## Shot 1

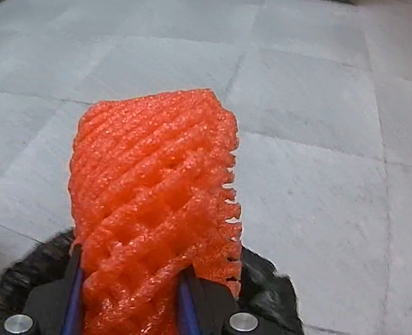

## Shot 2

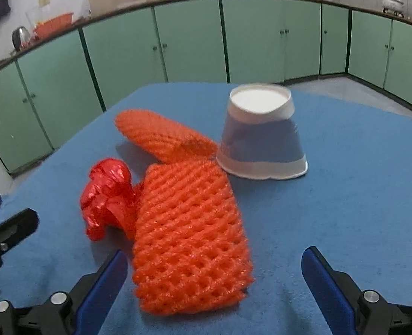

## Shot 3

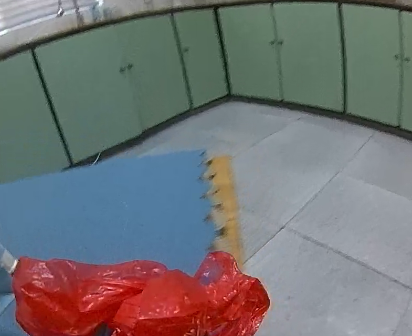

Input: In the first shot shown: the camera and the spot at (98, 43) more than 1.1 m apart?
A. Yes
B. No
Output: A.
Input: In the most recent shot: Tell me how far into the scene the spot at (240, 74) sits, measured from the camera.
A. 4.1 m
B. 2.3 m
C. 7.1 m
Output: B.
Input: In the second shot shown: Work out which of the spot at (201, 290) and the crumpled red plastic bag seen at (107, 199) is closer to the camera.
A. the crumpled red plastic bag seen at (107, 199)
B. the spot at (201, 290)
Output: B.
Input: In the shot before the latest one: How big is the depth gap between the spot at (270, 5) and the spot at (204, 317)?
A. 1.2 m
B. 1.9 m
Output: A.
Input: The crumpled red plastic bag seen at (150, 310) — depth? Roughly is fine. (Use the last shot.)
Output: 0.1 m.
